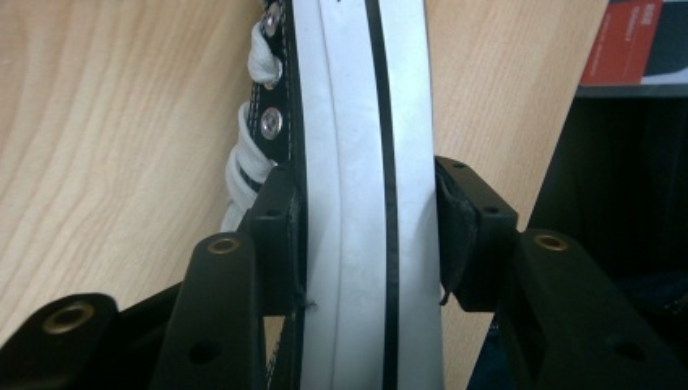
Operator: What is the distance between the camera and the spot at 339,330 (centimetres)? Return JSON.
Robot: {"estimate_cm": 8.5}
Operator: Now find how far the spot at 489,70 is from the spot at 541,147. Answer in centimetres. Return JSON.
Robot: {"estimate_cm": 4.6}
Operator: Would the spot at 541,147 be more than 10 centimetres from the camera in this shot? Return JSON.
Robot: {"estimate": true}
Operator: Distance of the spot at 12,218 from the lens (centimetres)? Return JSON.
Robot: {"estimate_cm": 15.2}
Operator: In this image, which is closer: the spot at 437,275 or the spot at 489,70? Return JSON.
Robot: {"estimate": "spot at 437,275"}
